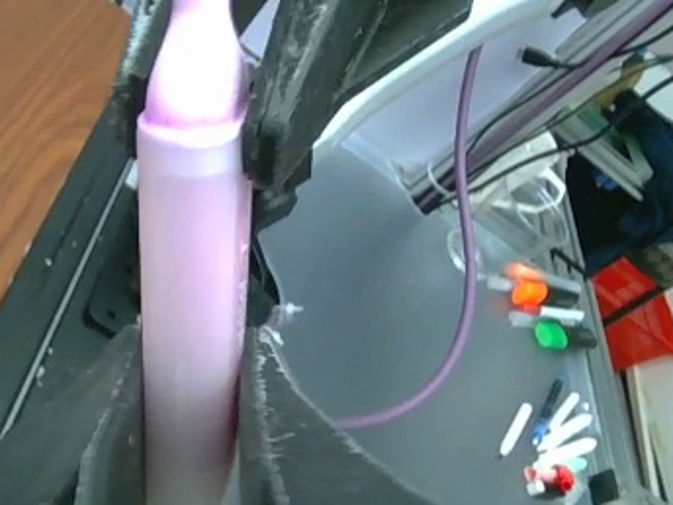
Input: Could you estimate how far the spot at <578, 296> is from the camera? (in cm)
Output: 91 cm.
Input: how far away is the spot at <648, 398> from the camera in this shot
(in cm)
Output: 274 cm.
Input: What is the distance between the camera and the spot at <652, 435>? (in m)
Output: 2.64 m.
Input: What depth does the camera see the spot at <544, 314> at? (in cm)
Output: 85 cm.
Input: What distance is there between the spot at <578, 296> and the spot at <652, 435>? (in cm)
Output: 196 cm.
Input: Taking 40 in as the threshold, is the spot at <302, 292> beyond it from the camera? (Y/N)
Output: N.
